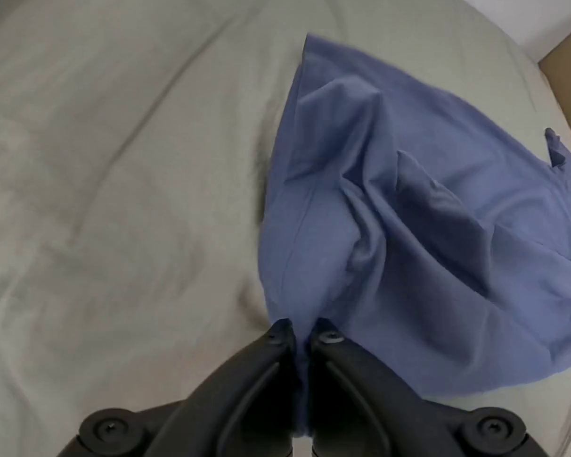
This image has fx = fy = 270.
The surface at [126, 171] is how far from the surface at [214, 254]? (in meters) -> 0.074 m
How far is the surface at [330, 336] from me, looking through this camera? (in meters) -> 0.091 m
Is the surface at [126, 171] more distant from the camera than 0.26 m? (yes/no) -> no
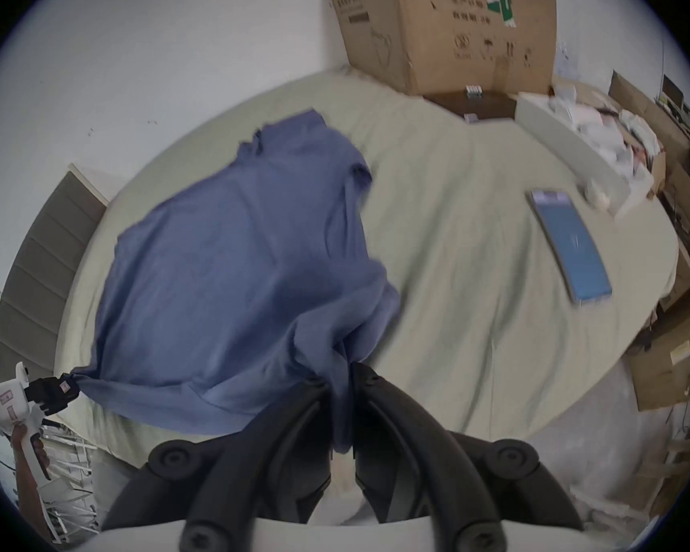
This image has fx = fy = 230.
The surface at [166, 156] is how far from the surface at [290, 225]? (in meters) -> 0.915 m
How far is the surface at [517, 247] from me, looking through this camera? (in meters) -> 0.202 m
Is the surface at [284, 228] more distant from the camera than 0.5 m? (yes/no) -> no
